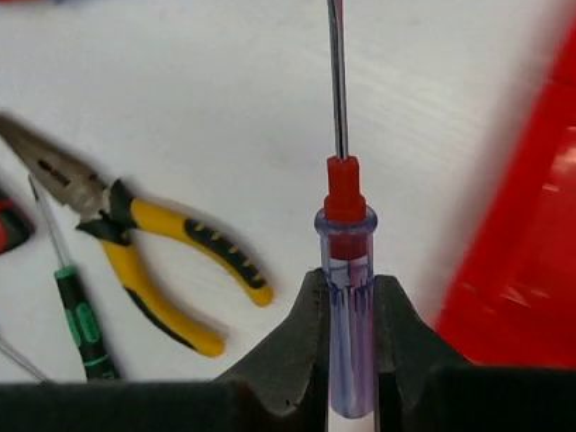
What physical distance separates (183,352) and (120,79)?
0.15 metres

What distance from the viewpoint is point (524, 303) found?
0.29m

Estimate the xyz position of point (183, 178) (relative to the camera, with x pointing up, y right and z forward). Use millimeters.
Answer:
(20, -52, 291)

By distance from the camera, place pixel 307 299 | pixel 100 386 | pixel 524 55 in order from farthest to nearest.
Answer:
pixel 524 55
pixel 307 299
pixel 100 386

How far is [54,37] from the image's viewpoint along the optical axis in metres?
0.28

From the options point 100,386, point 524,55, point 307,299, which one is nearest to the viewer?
point 100,386

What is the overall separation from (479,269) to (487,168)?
0.06 m

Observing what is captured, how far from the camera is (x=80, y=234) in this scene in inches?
11.76

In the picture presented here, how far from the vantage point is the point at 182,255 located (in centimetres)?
29.8

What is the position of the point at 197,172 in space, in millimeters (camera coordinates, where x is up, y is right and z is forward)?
(22, -45, 290)

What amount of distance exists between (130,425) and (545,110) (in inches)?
9.98

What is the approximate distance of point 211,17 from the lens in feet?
0.90

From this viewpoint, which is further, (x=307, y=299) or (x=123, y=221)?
(x=123, y=221)

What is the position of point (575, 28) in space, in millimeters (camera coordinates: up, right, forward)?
(87, 132, 238)

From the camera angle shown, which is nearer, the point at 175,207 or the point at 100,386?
the point at 100,386

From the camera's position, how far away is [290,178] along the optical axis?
28.9cm

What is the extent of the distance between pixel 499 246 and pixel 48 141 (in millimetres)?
227

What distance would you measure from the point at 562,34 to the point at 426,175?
10.2 cm

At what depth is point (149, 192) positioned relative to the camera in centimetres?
29.3

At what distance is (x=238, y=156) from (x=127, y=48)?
0.07 m

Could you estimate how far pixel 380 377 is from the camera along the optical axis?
7.8 cm

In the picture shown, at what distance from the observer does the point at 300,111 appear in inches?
11.11

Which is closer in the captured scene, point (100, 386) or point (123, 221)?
point (100, 386)
